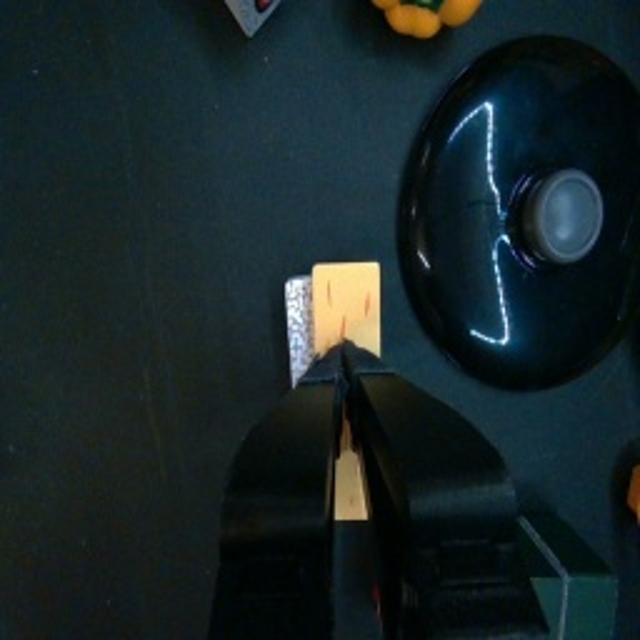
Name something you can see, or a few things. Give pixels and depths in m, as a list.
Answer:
- rice [301,323]: 0.158 m
- egg block [348,303]: 0.144 m
- black lid [536,213]: 0.154 m

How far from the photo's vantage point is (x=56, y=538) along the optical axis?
184 mm

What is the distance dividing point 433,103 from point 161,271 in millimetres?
136

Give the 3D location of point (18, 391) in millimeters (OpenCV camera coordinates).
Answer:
(-139, 24, 180)

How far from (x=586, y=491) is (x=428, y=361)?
3.72 inches

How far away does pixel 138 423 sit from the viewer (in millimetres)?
182

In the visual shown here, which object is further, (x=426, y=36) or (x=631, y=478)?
(x=631, y=478)

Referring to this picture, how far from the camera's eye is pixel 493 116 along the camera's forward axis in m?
0.166

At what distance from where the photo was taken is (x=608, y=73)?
16.8 cm

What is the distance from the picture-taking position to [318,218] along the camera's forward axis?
0.585 feet

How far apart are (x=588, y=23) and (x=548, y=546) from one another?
177mm

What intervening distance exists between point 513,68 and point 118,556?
0.802 feet

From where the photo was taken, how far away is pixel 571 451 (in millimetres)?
190

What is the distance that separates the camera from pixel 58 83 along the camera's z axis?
0.173 metres

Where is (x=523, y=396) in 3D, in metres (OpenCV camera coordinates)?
(0.099, 0.027, 0.188)

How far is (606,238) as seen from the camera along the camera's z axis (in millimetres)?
171
